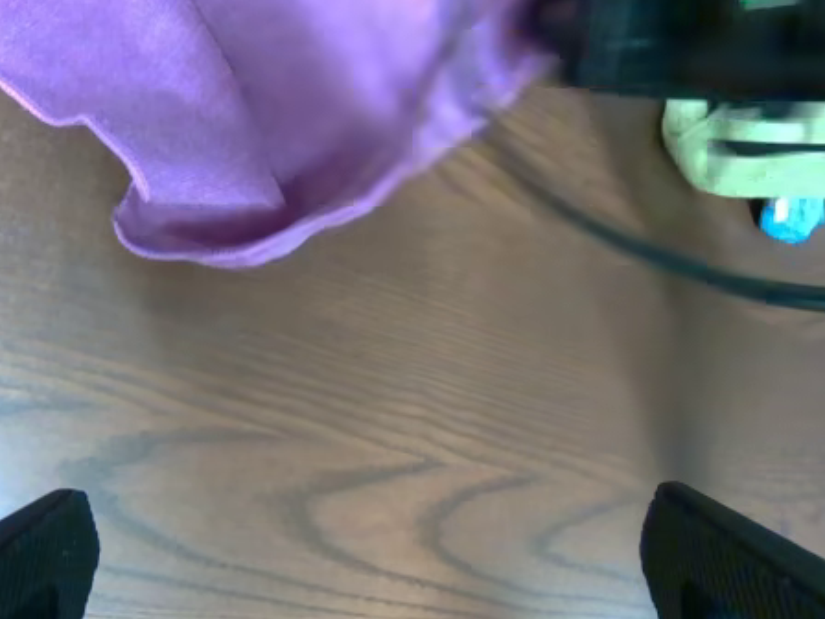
### What's the spacing between the jaw tips and the purple cloth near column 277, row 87 (centimeters)? Number only.
29.2

